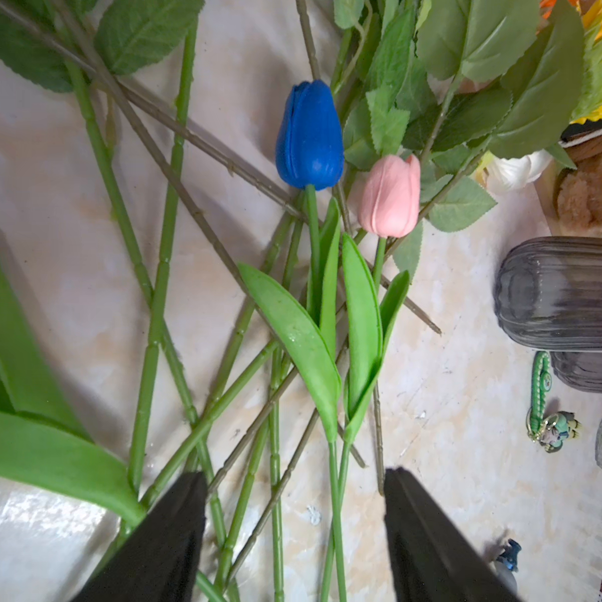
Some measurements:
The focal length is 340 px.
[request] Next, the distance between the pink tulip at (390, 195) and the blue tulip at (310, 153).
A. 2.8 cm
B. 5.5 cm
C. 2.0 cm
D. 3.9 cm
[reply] B
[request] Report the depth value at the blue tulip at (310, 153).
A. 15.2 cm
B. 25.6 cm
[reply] A
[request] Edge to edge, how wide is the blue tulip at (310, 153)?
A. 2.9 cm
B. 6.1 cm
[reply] A
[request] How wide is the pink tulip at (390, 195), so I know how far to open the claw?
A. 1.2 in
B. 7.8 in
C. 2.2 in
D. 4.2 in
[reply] A
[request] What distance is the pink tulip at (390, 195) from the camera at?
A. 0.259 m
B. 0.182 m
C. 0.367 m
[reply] B
